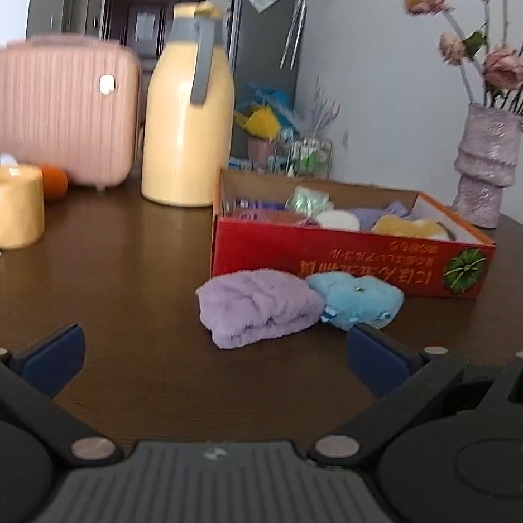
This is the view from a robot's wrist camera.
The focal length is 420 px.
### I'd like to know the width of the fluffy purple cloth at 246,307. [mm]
Probably around 58mm.

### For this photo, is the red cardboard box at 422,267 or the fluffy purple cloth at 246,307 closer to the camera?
The nearer one is the fluffy purple cloth.

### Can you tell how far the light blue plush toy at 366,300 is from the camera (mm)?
342mm.

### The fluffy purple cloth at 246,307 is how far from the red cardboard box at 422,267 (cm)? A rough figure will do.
~22cm

